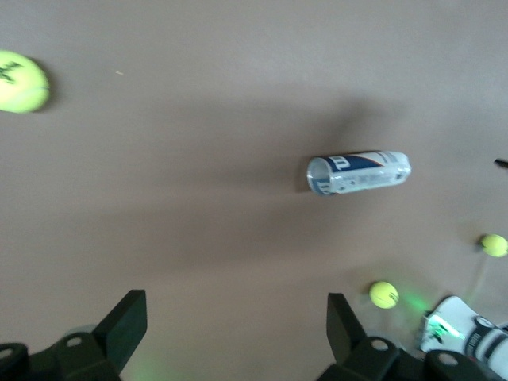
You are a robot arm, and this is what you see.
For the tool tip to get to the tennis ball at (x=24, y=82), move it 25.4 centimeters left, 17.2 centimeters up and 19.7 centimeters forward.
